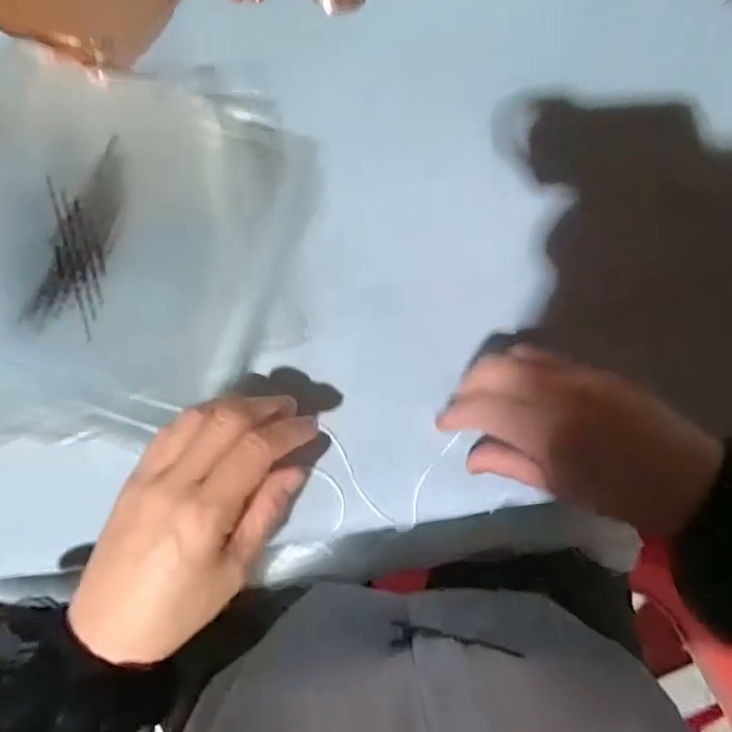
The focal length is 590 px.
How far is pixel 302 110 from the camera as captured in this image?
404 millimetres

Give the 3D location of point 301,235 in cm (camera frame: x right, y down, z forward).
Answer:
(-4.2, -8.4, 37.5)

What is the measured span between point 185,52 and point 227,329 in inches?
7.84

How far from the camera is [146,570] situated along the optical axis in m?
0.258

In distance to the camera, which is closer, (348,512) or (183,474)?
(183,474)

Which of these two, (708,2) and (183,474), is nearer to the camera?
(183,474)

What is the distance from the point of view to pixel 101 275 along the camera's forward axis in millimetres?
355

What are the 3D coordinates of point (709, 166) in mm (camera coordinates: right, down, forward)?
(224, -131, 399)

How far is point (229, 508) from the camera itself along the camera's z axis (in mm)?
269

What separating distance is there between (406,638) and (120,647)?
0.568ft

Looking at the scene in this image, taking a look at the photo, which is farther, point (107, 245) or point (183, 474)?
point (107, 245)

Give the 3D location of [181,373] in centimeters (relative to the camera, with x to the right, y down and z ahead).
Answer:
(-11.2, 0.4, 34.7)

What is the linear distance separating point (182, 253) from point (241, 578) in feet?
0.652

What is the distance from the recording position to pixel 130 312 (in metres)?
0.352

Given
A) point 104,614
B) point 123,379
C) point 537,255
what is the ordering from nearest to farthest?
point 104,614 < point 123,379 < point 537,255

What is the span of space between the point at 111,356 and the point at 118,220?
88 millimetres

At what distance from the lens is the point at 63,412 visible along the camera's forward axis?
13.13 inches

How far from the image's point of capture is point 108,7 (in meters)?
0.427

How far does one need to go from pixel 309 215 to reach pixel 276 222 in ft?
0.072

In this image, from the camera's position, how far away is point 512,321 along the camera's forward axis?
374mm

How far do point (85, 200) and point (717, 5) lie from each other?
0.469m

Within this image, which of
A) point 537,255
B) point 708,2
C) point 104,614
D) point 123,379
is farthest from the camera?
point 708,2

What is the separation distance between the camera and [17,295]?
1.131 feet
